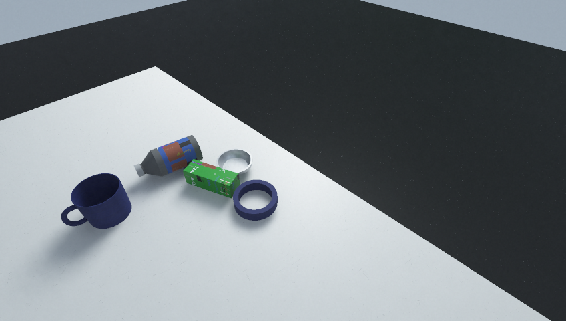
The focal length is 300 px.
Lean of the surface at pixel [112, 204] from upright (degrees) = 1
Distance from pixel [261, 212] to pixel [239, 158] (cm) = 20
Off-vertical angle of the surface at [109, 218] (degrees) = 3
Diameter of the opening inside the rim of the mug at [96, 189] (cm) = 9
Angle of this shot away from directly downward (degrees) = 47
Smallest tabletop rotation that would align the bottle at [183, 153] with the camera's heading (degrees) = 55
